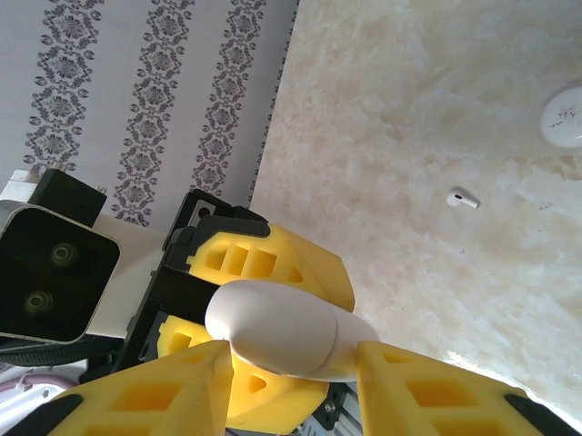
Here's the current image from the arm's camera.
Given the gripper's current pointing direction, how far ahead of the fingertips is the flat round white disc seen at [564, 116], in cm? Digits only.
22.8
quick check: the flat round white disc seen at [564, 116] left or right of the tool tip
right
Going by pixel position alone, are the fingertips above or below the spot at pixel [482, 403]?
above
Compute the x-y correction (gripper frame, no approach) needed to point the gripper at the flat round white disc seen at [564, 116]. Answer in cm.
right: 22.4 and up: 2.4
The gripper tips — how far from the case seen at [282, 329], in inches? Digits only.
0.4
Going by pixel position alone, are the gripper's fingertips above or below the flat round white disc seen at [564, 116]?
below
